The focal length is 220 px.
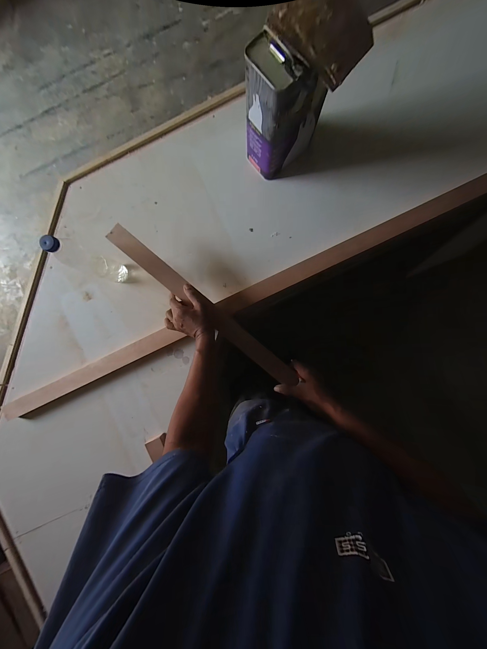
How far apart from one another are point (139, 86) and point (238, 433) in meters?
2.215

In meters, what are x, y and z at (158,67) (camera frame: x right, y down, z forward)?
(-0.575, -1.739, 1.467)

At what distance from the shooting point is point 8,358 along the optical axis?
25.51 inches

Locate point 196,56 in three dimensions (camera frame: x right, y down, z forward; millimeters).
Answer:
(-312, -1776, 1436)

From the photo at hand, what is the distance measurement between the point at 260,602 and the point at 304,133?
2.591 ft

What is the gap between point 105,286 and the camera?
24.60 inches

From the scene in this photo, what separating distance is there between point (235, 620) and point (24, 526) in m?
0.982

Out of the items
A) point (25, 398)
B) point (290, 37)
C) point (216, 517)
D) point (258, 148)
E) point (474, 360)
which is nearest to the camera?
point (216, 517)

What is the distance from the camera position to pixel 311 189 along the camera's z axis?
2.303 feet

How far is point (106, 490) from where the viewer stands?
0.277 m

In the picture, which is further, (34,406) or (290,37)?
(34,406)

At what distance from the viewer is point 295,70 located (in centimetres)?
37.4

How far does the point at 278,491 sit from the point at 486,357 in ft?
4.095

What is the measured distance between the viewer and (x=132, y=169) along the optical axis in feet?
2.091

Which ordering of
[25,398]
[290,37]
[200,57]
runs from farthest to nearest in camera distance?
1. [200,57]
2. [25,398]
3. [290,37]

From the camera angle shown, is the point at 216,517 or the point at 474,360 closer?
the point at 216,517

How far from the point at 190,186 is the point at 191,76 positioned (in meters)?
1.515

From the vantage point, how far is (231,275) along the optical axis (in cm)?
62.2

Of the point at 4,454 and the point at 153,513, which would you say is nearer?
the point at 153,513

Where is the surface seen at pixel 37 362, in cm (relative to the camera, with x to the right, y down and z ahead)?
(-61.8, 11.3, 65.1)

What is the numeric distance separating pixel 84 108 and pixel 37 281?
167.0cm

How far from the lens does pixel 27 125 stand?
1.497 metres

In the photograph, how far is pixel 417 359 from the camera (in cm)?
135.4
